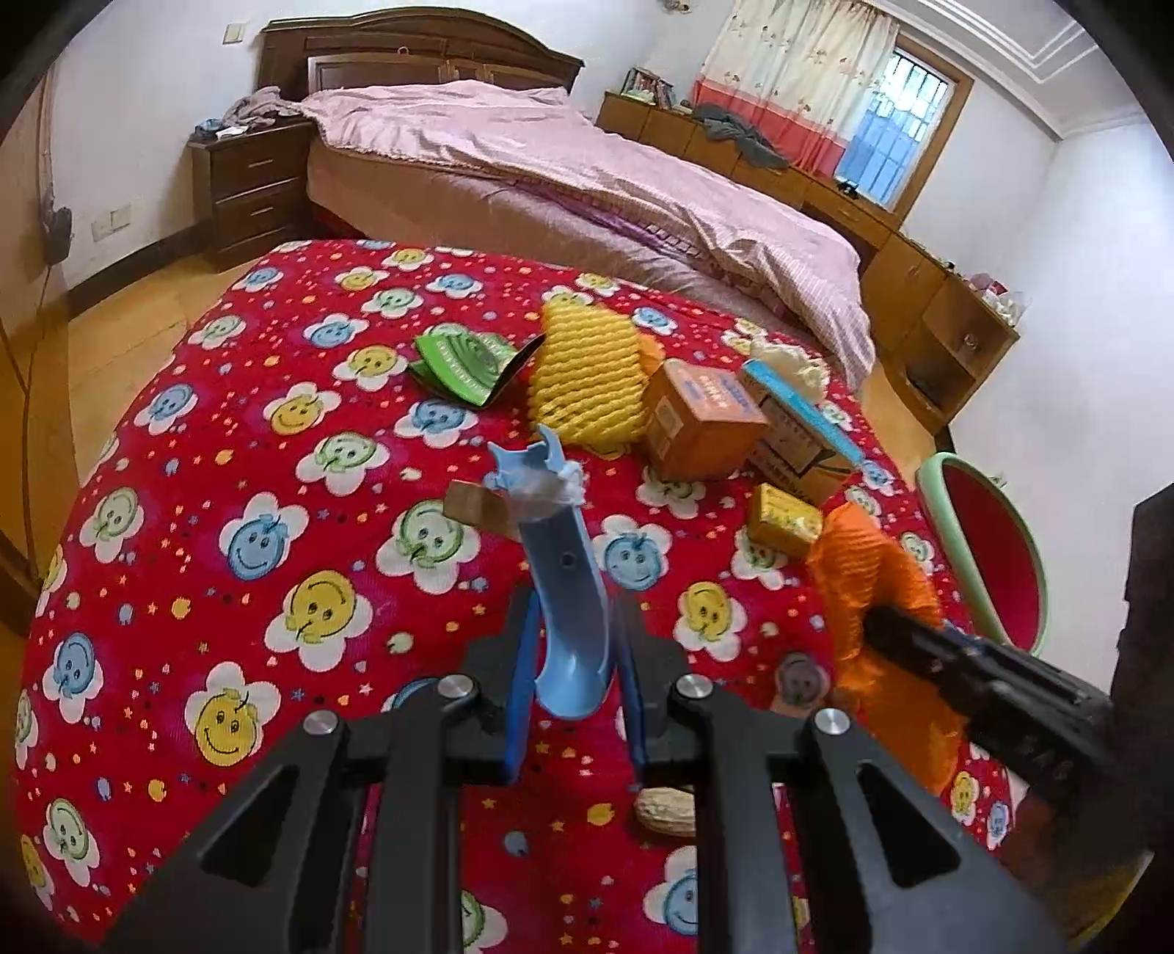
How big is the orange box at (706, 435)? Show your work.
Real size ≈ 5.9 cm
Endpoints: (705, 367), (707, 478)
Size in pixels = √((707 - 705)² + (478 - 367)²) = 111 px
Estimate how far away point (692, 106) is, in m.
2.431
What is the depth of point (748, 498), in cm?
24.2
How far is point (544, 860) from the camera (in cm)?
10.8
